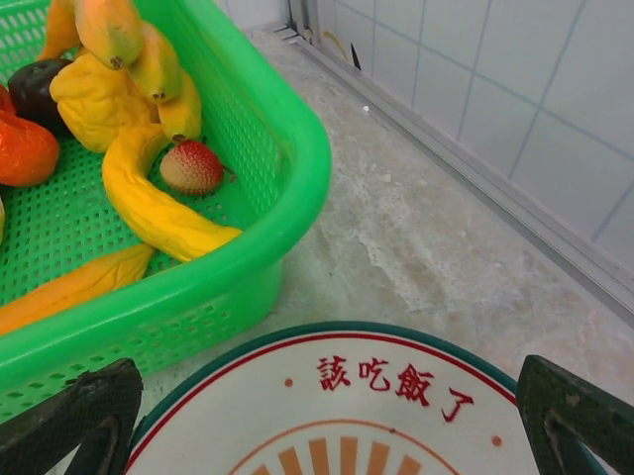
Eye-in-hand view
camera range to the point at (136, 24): 23 cm
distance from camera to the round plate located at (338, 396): 17 cm
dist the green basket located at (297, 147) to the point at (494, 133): 23 cm
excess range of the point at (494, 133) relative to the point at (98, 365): 17 cm
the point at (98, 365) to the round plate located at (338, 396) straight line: 10 cm
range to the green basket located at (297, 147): 15 cm
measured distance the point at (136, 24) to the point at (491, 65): 25 cm
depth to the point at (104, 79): 27 cm
